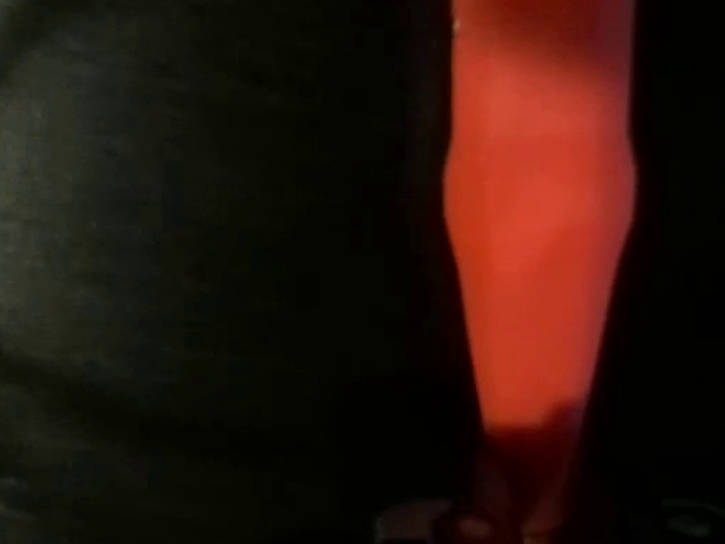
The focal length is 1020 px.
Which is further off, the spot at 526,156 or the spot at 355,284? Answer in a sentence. Given the spot at 526,156 and the spot at 355,284, the farther one from the lens is the spot at 355,284.
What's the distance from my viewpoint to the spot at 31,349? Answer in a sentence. The spot at 31,349 sits 16.3 cm from the camera.
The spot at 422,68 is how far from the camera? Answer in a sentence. From the look of it, the spot at 422,68 is 15.9 cm from the camera.
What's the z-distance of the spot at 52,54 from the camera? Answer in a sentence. The depth of the spot at 52,54 is 15.4 cm.
